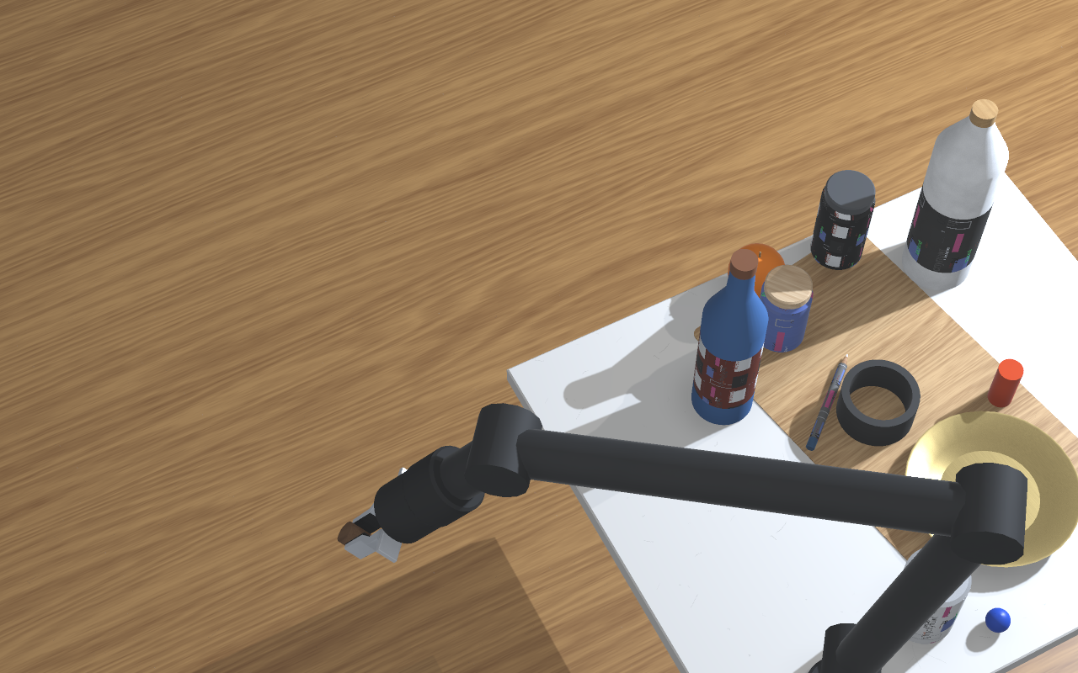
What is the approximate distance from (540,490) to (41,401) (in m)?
0.872

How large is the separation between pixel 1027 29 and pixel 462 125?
1128 mm

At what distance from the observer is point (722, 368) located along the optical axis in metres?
2.107

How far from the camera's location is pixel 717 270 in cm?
324.0

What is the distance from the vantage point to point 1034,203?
331.9 cm

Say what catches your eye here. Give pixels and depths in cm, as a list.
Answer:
- bottle (730, 346): 206.4 cm

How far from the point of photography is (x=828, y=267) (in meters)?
2.333

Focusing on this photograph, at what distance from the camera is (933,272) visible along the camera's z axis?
2293 mm

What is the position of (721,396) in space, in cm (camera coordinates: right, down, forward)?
(21.8, 7.2, 216.1)

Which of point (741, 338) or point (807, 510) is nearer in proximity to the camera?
point (807, 510)

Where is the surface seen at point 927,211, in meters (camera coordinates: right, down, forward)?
(0.477, -0.153, 2.217)

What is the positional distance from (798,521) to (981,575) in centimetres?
21.9

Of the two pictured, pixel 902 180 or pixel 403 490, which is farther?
pixel 902 180

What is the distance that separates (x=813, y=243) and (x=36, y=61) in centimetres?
182.2

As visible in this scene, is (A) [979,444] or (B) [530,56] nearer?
(A) [979,444]

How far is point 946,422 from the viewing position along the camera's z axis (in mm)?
2193

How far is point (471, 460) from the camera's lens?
173.2 centimetres

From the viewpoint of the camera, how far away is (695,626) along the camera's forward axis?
2.077m
